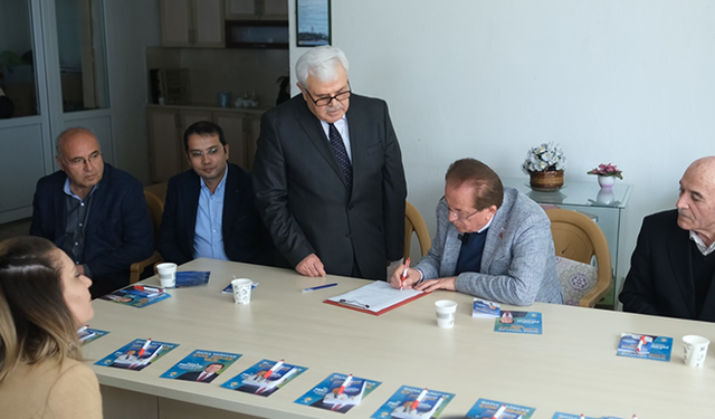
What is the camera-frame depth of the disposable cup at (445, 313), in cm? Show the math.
Edges: (445, 299), (445, 328)
Physical span across the line of sight: about 8.9 cm
Span in the image = 328 - 299 = 29 px
Focal length: about 720 px
Distance from the camera = focal length * physical span / span in the image = 720 * 8.9 / 29 = 221.0 cm
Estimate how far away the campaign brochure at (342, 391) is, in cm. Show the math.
Edges: (294, 401), (381, 383)
Physical span across the line of sight: about 22.4 cm
Span in the image = sqrt((381 - 294)^2 + (401 - 383)^2) = 89 px
Distance from the camera = focal length * physical span / span in the image = 720 * 22.4 / 89 = 181.2 cm
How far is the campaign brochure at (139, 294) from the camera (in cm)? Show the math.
Edges: (101, 296), (170, 296)
Physical span across the line of sight: about 25.2 cm
Span in the image = 170 - 101 = 69 px
Distance from the camera = focal length * physical span / span in the image = 720 * 25.2 / 69 = 263.0 cm
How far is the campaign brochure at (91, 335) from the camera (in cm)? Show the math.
Edges: (80, 344), (108, 331)
Physical span across the line of sight: about 9.6 cm
Span in the image = sqrt((108 - 80)^2 + (344 - 331)^2) = 31 px
Distance from the camera = focal length * physical span / span in the image = 720 * 9.6 / 31 = 223.0 cm
